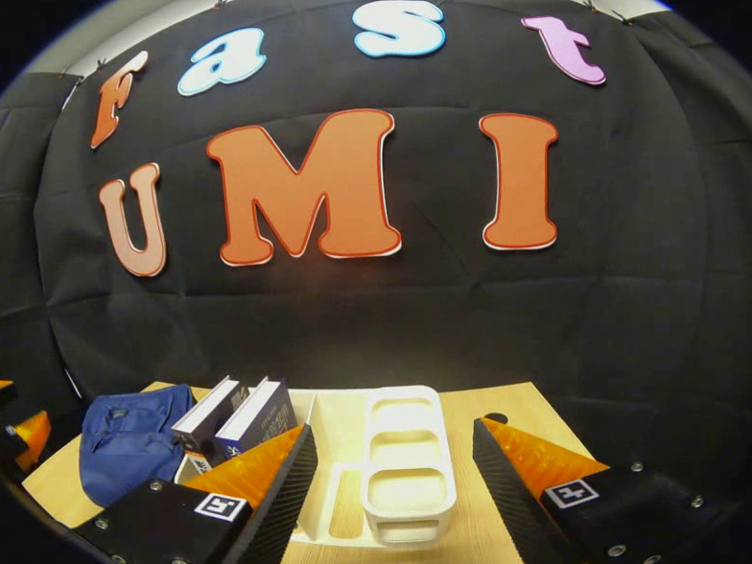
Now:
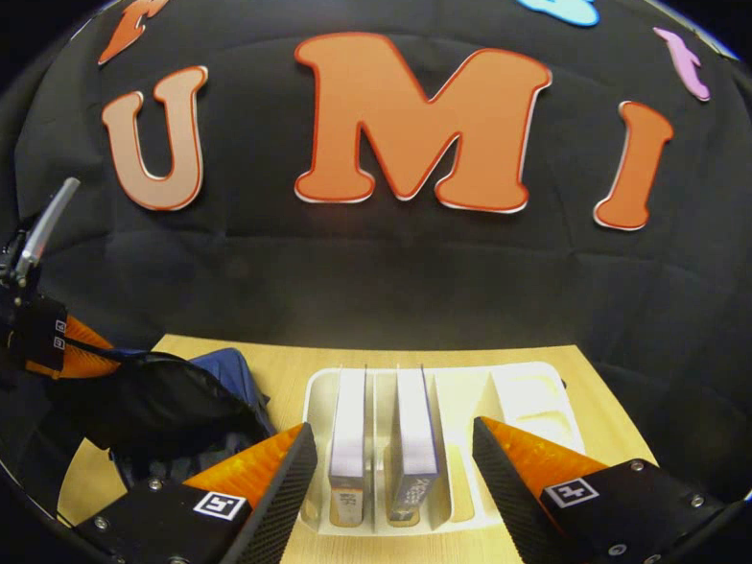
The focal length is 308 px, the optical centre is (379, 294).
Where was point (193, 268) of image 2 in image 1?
[166, 322]
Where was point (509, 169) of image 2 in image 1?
[376, 215]
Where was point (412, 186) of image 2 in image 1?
[300, 245]
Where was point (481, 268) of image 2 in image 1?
[383, 309]
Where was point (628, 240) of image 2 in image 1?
[542, 259]
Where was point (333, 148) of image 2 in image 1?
[239, 222]
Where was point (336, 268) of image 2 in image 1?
[264, 319]
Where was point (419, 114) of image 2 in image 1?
[292, 185]
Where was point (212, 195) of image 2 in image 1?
[173, 264]
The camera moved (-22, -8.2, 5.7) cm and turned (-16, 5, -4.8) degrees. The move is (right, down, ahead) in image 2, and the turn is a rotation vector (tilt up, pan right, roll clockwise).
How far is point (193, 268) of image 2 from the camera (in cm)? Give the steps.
In image 1: (166, 322)
Lens distortion: too large to triangulate
Depth by eye ≈ 52.2 cm
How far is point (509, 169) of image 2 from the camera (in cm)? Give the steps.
In image 1: (376, 215)
Lens distortion: too large to triangulate
Depth by eye ≈ 39.6 cm
